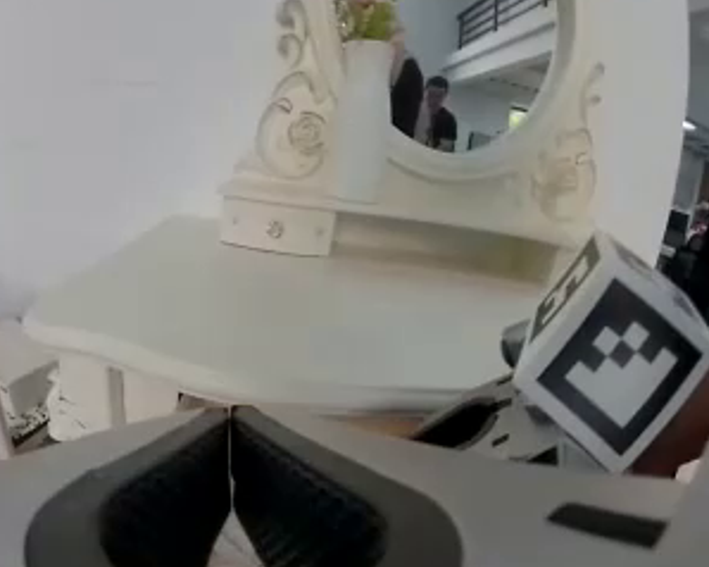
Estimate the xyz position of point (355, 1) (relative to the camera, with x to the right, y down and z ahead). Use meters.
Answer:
(0.028, -0.395, 0.434)

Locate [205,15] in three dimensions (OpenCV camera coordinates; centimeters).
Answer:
(-23.3, -48.0, 49.5)

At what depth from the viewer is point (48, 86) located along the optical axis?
48.3 centimetres

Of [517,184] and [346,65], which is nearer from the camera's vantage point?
[346,65]

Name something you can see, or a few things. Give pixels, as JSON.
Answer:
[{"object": "oval mirror", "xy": [448, 34]}]

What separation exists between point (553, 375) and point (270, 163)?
1.797ft

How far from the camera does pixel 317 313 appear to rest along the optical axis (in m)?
0.379

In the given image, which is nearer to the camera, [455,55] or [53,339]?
[53,339]

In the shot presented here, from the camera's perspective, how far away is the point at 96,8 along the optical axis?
1.461ft

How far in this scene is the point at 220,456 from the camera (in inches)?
3.76

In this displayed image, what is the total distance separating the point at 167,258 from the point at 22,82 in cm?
59.3

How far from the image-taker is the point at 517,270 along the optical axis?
697mm

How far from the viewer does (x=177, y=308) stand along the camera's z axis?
31.8cm

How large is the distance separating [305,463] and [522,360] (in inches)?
4.59

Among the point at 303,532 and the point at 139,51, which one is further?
the point at 139,51

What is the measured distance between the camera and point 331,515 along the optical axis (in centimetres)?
7.4

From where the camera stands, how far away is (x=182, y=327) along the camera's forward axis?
291 millimetres

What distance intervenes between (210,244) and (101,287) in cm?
21.3
